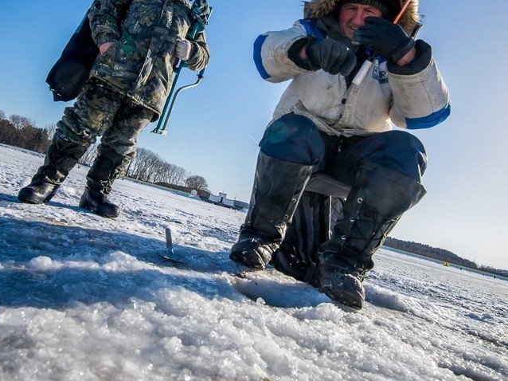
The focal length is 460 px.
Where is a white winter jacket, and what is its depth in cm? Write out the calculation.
Position in the image: (354, 100)
Edge pixels: (255, 64), (449, 108)
Size in pixels = sqrt((449 - 255)^2 + (108 - 64)^2) = 199 px
Actual size: about 82.5 cm
Distance = focal length * actual size / size in pixels = 460 * 82.5 / 199 = 190.7 cm
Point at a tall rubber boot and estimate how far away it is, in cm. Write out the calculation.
Position in the image: (361, 231)
Edge pixels: (328, 296), (394, 170)
Size in pixels = sqrt((394 - 328)^2 + (296 - 170)^2) = 142 px
Actual size: about 49.1 cm
Distance = focal length * actual size / size in pixels = 460 * 49.1 / 142 = 159.1 cm
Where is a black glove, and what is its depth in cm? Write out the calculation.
Position in the image: (384, 38)
Edge pixels: (358, 28), (411, 49)
Size in pixels = sqrt((411 - 358)^2 + (49 - 28)^2) = 57 px
Actual size: about 20.2 cm
Distance = focal length * actual size / size in pixels = 460 * 20.2 / 57 = 163.0 cm
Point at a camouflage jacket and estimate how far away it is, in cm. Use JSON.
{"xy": [142, 34], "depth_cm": 252.5}
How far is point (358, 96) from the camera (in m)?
1.895
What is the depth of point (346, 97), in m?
1.892
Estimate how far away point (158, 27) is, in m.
2.565
